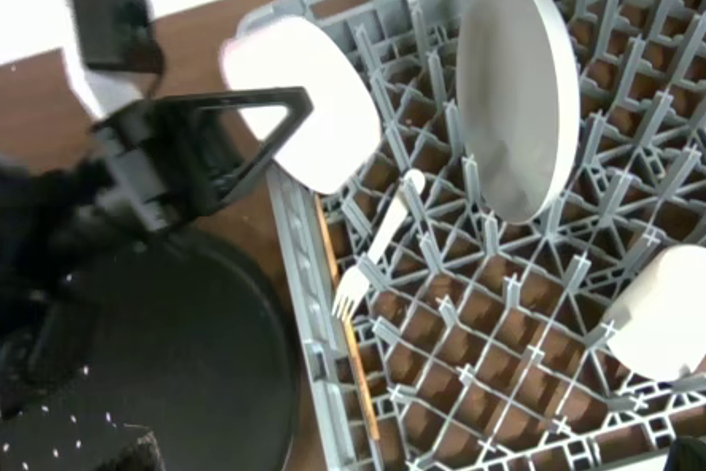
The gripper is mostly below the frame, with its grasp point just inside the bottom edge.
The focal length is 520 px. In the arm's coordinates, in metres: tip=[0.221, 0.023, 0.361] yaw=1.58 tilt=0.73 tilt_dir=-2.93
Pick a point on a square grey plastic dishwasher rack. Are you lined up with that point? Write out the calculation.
Square grey plastic dishwasher rack: at (528, 432)
Spot straight below the gripper: (482, 433)
Offset right in the image ≈ 0.039 m
Offset up in the image ≈ 0.002 m
Image right, in the arm's axes = (cos(yaw), sin(yaw)) = (cos(1.58), sin(1.58)) = (-0.009, 1.000)
Image up, in the arm's axes = (-sin(yaw), cos(yaw)) = (-1.000, -0.009)
Move = offset right × image right + offset up × image up = 0.039 × (-0.009, 1.000) + 0.002 × (-1.000, -0.009) = (-0.002, 0.039) m
Target = tip + move = (0.221, 0.023) + (-0.002, 0.039) = (0.219, 0.062) m
Distance to move = √((-0.002)² + 0.039²) = 0.039 m
Lined up (within 0.02 m)? 0.039 ≥ 0.02, so no
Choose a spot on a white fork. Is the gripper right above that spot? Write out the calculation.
White fork: at (352, 288)
Spot straight below the gripper: (482, 433)
Offset right in the image ≈ -0.109 m
Offset up in the image ≈ 0.124 m
Image right, in the arm's axes = (cos(yaw), sin(yaw)) = (cos(1.58), sin(1.58)) = (-0.009, 1.000)
Image up, in the arm's axes = (-sin(yaw), cos(yaw)) = (-1.000, -0.009)
Move = offset right × image right + offset up × image up = -0.109 × (-0.009, 1.000) + 0.124 × (-1.000, -0.009) = (-0.123, -0.110) m
Target = tip + move = (0.221, 0.023) + (-0.123, -0.110) = (0.098, -0.087) m
Distance to move = √((-0.123)² + (-0.110)²) = 0.165 m
Lined up (within 0.02 m)? 0.165 ≥ 0.02, so no
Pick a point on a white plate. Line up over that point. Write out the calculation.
White plate: at (517, 80)
Spot straight below the gripper: (482, 433)
Offset right in the image ≈ 0.040 m
Offset up in the image ≈ 0.254 m
Image right, in the arm's axes = (cos(yaw), sin(yaw)) = (cos(1.58), sin(1.58)) = (-0.009, 1.000)
Image up, in the arm's axes = (-sin(yaw), cos(yaw)) = (-1.000, -0.009)
Move = offset right × image right + offset up × image up = 0.040 × (-0.009, 1.000) + 0.254 × (-1.000, -0.009) = (-0.254, 0.038) m
Target = tip + move = (0.221, 0.023) + (-0.254, 0.038) = (-0.033, 0.061) m
Distance to move = √((-0.254)² + 0.038²) = 0.257 m
Lined up to begin with (within 0.02 m)? 0.257 ≥ 0.02, so no
